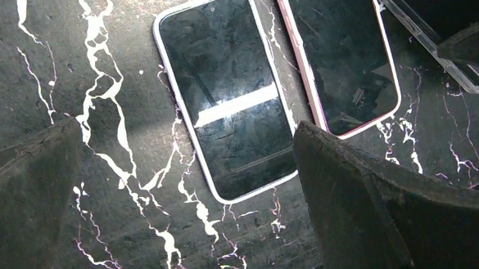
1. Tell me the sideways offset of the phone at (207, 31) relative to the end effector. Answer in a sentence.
The left/right gap between the gripper fingers and the phone at (207, 31) measures 1.3 centimeters to the right.
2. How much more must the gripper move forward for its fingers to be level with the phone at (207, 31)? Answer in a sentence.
The forward offset of the phone at (207, 31) from the gripper's fingertips along the gripper's pointing direction is 10.6 centimeters.
